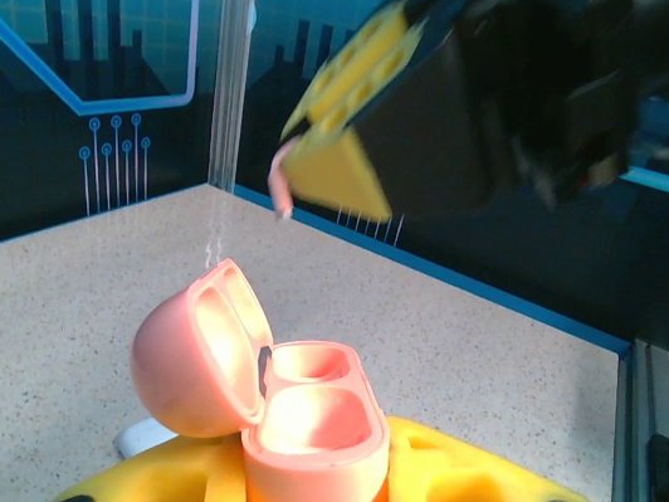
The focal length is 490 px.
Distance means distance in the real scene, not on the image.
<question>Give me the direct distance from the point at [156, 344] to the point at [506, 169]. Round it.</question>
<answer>0.13 meters</answer>
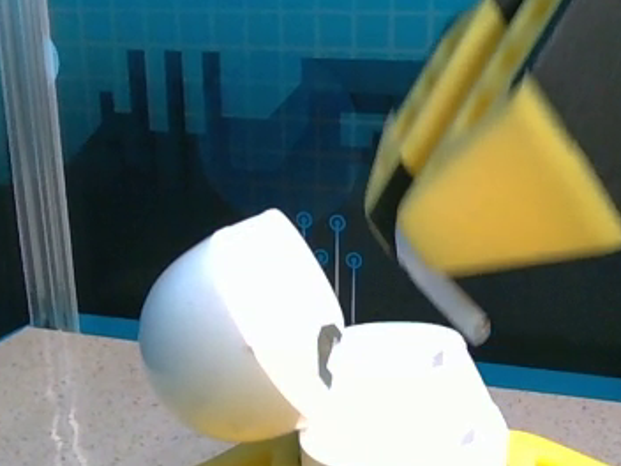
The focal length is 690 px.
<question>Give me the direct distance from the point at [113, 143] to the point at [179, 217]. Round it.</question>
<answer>0.11 meters</answer>
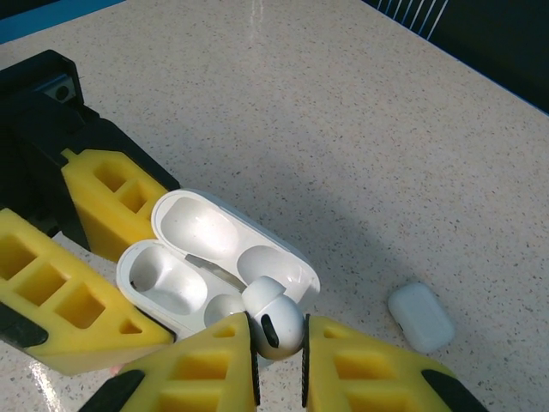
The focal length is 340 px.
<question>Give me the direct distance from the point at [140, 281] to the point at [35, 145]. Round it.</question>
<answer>0.06 meters</answer>
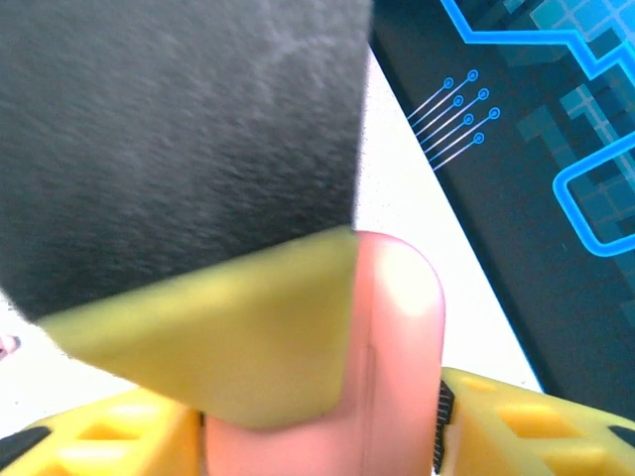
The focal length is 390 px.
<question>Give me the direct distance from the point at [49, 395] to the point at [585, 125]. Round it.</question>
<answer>0.65 meters</answer>
